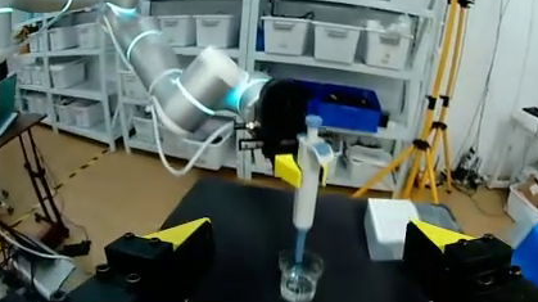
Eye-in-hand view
**Determine whether the white box at pixel (335, 40) is narrower than 0.3 metres.**
Yes

**What is the distance between the camera and the white box at pixel (335, 40)?**
1.53 metres

